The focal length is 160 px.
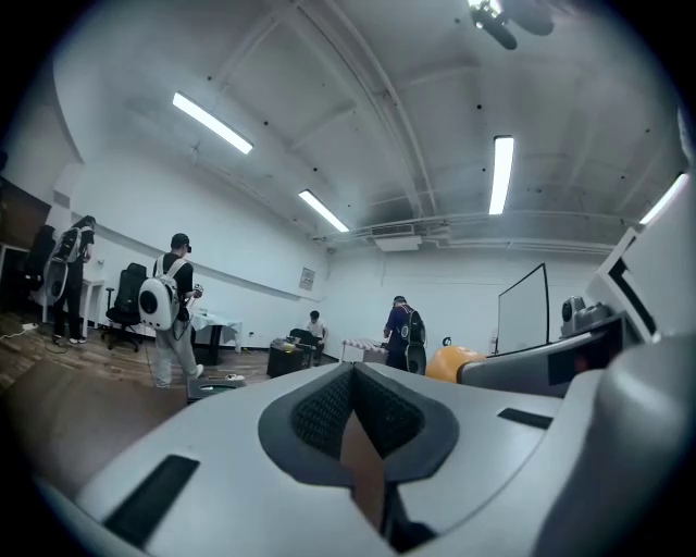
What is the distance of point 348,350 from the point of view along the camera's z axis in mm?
4137

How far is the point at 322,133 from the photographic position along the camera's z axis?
203.8 centimetres

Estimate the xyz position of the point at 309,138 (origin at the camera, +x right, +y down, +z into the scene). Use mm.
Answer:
(-647, -2171, 2039)

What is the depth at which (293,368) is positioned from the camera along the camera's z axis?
248.9 centimetres

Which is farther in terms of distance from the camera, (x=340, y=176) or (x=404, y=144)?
(x=340, y=176)

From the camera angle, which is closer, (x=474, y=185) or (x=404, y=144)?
(x=404, y=144)

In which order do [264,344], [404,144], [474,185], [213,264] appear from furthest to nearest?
[264,344] → [213,264] → [474,185] → [404,144]

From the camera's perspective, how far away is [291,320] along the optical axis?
4356mm

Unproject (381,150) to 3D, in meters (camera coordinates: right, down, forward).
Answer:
(0.474, -2.061, 2.217)

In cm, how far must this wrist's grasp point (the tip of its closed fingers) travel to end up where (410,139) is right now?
292.6

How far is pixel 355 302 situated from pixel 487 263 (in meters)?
3.38

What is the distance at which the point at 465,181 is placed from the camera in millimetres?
2336

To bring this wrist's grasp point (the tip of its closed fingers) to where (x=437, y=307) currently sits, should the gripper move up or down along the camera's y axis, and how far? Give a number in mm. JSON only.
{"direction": "down", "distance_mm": 560}

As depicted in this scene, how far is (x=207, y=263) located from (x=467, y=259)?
546.7cm

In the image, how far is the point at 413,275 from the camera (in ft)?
12.62

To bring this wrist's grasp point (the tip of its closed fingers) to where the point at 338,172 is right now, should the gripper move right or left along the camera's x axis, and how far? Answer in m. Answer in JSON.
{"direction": "left", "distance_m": 0.248}

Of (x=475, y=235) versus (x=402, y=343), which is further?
(x=475, y=235)

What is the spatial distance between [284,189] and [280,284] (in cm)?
227.5

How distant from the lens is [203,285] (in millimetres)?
2600

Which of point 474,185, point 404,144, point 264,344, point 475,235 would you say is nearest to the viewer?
point 404,144

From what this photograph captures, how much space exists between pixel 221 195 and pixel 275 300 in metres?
2.74

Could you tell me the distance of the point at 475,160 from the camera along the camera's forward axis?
6.262ft

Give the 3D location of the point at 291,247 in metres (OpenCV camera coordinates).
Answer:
(-1.602, -0.866, 4.253)

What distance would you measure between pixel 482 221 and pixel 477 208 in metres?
0.33

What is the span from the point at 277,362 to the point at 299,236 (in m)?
3.29

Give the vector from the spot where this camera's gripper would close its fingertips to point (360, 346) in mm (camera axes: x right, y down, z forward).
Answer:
(155, 1156, 2732)

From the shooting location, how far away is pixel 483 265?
3029 millimetres
